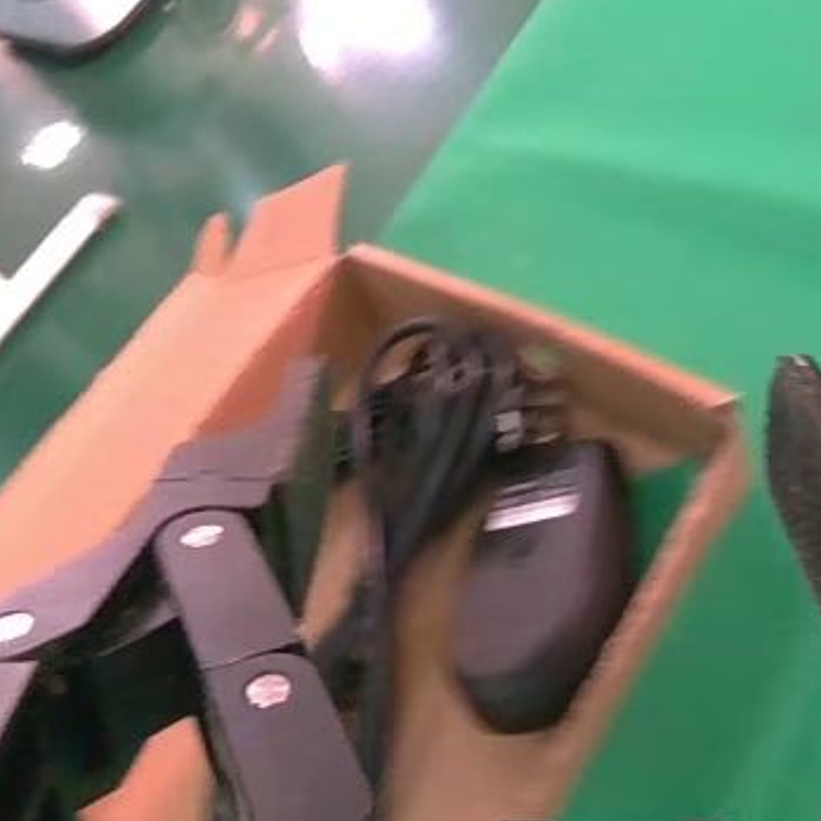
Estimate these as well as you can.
Is the breadth of the mouse at pixel [543, 583] smaller than 10 centimeters? (yes/no)
Yes
Measure the mouse at pixel [543, 583] for me, longest side. Reply in plain English.
Physically, the mouse at pixel [543, 583] is about 10.1 centimeters in length.
What depth would a depth sensor at the camera report for the mouse at pixel [543, 583]? Reply in plain English.
The image puts the mouse at pixel [543, 583] at a depth of 33.3 centimeters.
